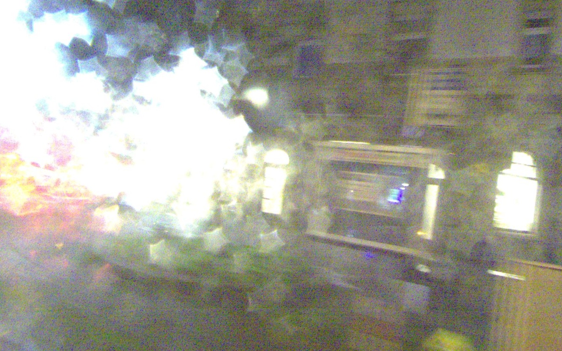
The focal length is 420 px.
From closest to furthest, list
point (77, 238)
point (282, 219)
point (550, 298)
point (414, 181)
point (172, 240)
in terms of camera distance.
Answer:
point (550, 298)
point (414, 181)
point (172, 240)
point (77, 238)
point (282, 219)

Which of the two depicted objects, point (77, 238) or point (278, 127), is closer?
point (77, 238)

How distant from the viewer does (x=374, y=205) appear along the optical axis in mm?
4650

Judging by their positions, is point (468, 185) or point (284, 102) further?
point (284, 102)

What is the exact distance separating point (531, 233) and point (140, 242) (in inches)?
492

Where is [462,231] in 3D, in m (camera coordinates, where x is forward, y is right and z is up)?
(12.73, 5.37, -1.60)

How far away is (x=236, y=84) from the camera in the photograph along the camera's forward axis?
7.17m

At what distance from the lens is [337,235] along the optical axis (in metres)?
4.79

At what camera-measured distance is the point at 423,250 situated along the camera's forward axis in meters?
4.29

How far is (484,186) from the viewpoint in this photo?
12593 millimetres

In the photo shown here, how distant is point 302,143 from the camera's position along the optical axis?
15.5 meters

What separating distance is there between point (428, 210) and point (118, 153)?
10661 mm

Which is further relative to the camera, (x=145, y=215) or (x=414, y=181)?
(x=145, y=215)

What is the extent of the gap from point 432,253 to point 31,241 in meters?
6.69

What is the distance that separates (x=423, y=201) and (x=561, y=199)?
12.7 meters

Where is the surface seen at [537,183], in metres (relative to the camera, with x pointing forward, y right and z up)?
(14.04, 8.31, -0.27)

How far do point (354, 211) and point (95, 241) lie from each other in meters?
5.39

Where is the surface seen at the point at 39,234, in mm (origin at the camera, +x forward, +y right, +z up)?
(8103, -4708, -1104)

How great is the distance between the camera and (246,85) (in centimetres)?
708

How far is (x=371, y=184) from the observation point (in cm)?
469

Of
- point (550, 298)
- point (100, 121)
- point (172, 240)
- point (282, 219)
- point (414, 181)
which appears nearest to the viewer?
point (550, 298)

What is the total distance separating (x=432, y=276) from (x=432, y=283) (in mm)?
69

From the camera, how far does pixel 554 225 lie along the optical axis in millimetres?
14023
